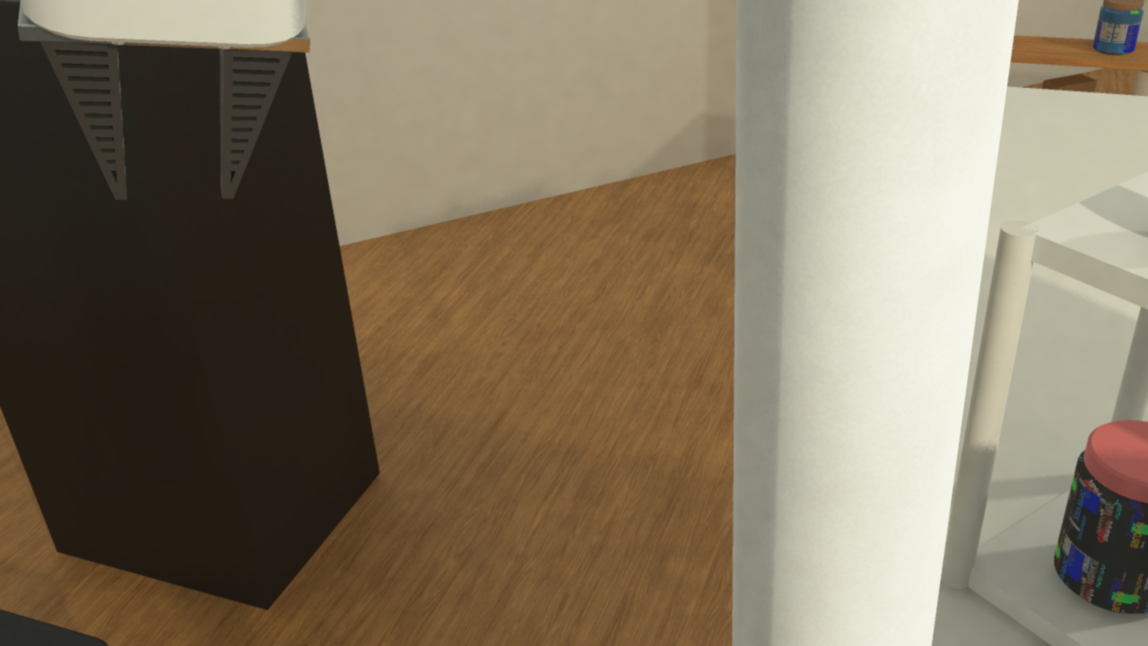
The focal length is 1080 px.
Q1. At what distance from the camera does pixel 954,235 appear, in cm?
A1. 19.1 cm

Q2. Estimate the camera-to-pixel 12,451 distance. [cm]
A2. 243.4 cm

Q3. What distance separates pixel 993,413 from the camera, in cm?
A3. 65.6 cm

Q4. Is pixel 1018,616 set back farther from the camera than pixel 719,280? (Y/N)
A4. N

